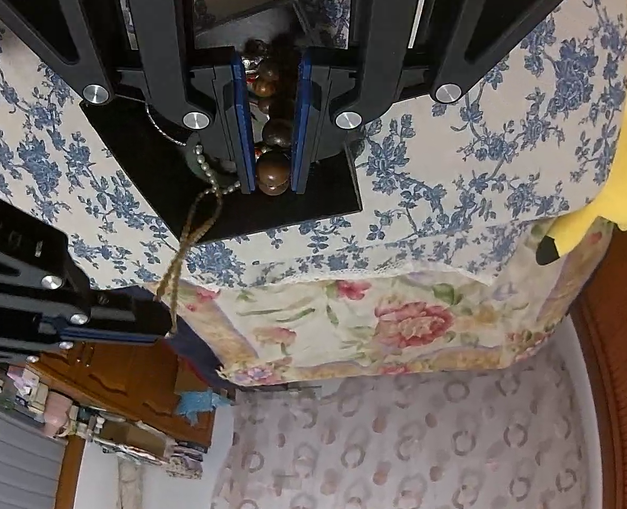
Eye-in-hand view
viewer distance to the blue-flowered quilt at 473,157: 9.0 in
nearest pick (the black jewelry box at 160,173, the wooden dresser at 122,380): the black jewelry box
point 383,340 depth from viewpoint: 41.3 in
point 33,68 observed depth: 5.9 in
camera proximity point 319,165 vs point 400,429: point 319,165
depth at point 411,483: 56.2 in
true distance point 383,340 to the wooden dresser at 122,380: 49.2 in
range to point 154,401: 59.5 in
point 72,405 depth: 47.6 in
